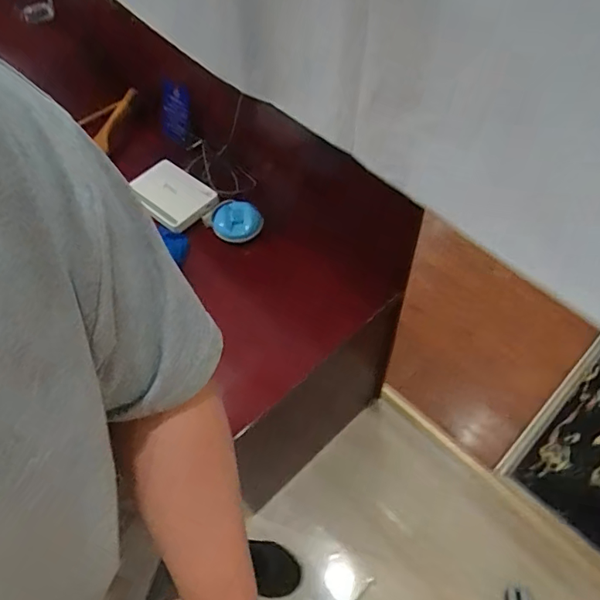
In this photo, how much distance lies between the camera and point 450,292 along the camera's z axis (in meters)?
1.697

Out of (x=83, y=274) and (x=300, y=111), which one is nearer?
(x=83, y=274)

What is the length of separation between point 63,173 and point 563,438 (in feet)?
5.072

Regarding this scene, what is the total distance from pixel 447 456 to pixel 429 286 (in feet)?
1.991

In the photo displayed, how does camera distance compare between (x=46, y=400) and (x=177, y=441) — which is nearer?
(x=46, y=400)

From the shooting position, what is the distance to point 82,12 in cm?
141.0

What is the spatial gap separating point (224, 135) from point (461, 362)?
1083 millimetres

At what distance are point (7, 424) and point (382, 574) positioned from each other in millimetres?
1292

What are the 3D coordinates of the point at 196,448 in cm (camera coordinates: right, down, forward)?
(-9.1, 13.1, 42.1)

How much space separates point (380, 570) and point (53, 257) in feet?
4.365

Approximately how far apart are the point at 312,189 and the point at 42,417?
96.6cm

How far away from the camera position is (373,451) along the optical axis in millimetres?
1463

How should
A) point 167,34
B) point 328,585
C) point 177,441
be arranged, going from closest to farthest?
point 177,441 < point 167,34 < point 328,585

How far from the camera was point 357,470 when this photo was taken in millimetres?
1446

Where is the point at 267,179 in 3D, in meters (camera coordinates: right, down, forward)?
(-0.082, -0.307, 1.224)

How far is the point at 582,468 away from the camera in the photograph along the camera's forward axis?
136.1cm

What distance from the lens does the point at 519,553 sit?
1.249 metres

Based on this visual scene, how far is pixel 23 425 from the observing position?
24.7 centimetres

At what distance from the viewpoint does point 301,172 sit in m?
1.158

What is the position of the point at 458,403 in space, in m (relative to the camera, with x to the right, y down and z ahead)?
(0.535, 0.350, 1.613)

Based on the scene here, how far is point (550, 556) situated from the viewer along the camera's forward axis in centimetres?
123.7

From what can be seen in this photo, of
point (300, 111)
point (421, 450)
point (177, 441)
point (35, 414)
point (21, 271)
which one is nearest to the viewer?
point (21, 271)
